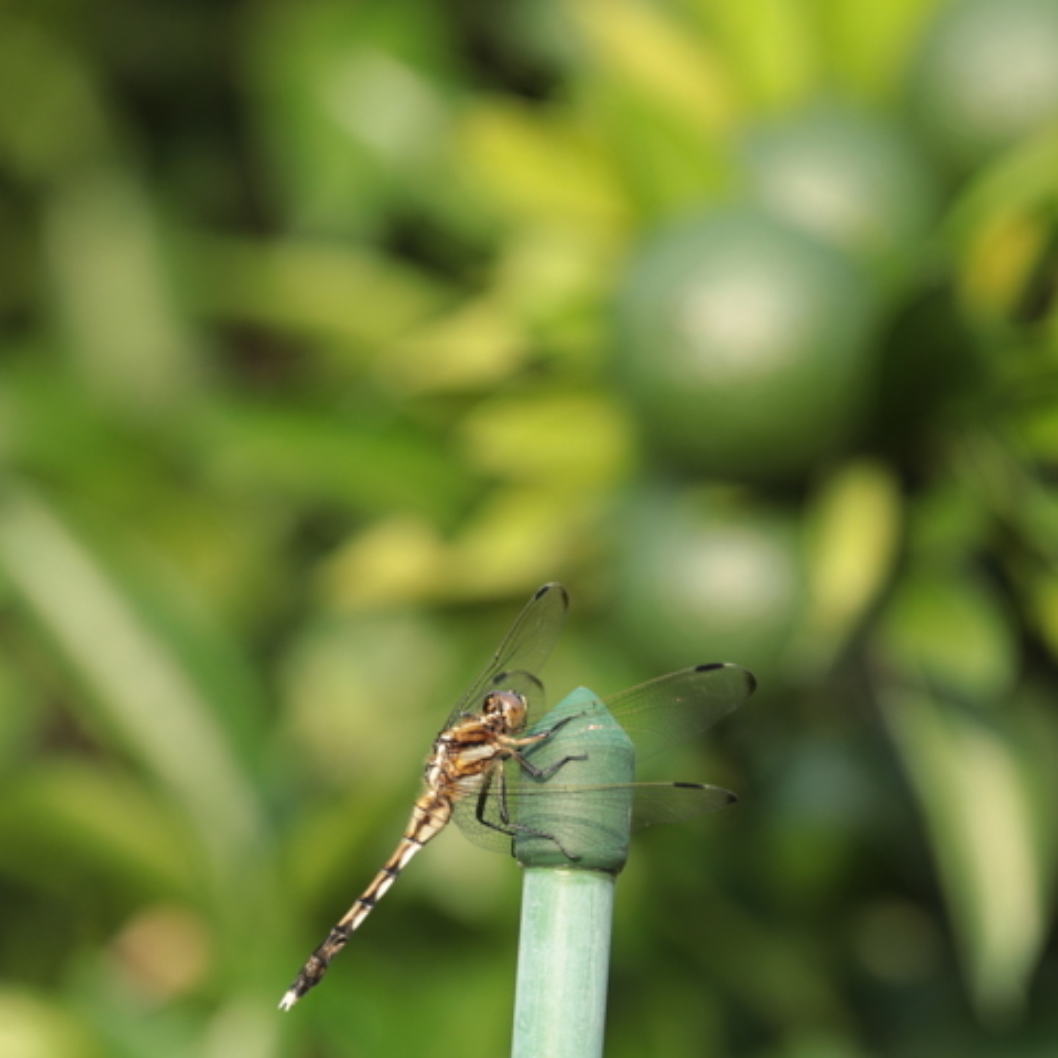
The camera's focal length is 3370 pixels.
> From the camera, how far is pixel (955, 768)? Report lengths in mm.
about 550 millimeters
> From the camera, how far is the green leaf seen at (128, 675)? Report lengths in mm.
about 621 millimeters
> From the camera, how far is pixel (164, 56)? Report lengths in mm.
about 769 millimeters
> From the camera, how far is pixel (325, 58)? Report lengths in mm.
about 696 millimeters
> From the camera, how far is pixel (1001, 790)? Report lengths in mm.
about 549 millimeters
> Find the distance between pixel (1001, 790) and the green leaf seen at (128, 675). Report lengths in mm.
about 172 millimeters
